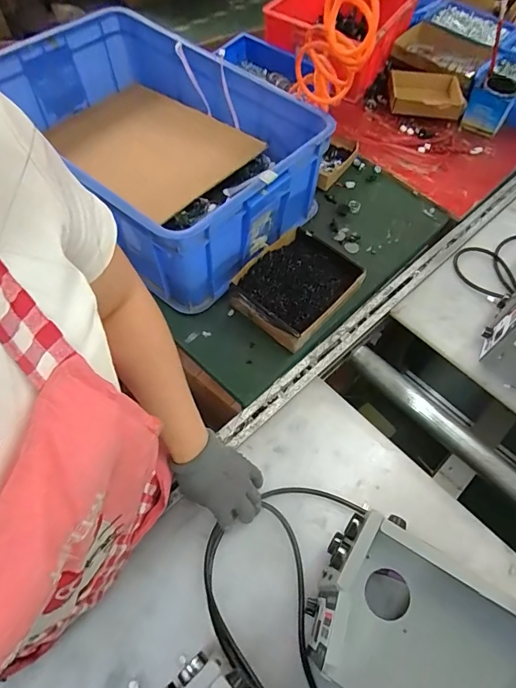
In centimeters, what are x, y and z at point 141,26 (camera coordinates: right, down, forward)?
(-23.9, -65.8, 92.5)

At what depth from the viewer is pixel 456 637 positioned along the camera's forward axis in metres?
0.467

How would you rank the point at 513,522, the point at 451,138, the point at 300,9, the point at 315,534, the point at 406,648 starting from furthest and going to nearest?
the point at 300,9
the point at 451,138
the point at 513,522
the point at 315,534
the point at 406,648

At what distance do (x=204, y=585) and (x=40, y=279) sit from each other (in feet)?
1.651

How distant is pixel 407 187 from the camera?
3.207ft

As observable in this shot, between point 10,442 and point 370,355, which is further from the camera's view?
point 370,355

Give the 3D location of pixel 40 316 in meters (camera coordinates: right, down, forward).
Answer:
(-0.117, -0.014, 0.238)

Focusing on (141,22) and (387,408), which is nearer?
(141,22)

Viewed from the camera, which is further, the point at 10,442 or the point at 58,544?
the point at 58,544

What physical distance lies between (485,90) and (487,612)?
1102mm

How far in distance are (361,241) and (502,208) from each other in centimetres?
37.6

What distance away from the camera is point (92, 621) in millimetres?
553

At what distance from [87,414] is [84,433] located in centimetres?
1.1

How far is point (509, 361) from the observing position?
28.11 inches

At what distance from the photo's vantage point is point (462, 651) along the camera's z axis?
46.0 centimetres

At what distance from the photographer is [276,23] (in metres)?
1.072

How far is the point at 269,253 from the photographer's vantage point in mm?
802

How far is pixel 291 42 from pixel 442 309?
0.809 metres

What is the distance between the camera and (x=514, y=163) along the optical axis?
100.9cm

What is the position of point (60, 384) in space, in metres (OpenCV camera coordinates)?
(-0.111, 0.023, 0.248)

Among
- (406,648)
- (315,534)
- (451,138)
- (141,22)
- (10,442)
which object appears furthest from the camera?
(451,138)

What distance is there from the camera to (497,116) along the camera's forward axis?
1.023 metres

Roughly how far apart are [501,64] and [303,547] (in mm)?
1326
